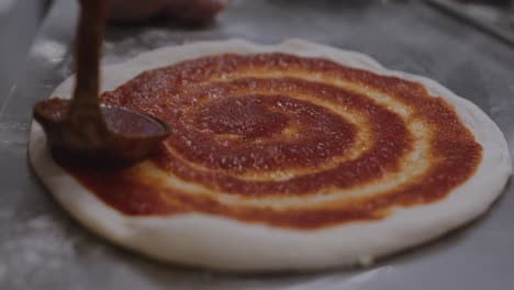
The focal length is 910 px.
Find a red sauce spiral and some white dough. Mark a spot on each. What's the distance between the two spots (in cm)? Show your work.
Red sauce spiral: pixel (288, 142), depth ≈ 62.0 cm
White dough: pixel (263, 237), depth ≈ 52.4 cm
Gap across the image ≈ 5.8 cm
Depth gap = 62.0 - 52.4 = 9.6 cm
Total distance = √(gap across the image² + depth gap²) = √(5.8² + 9.6²) = 11.2 cm
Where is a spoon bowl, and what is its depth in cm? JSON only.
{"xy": [101, 136], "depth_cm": 55.6}
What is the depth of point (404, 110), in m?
0.682
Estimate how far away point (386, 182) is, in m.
0.583
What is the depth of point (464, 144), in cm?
63.4
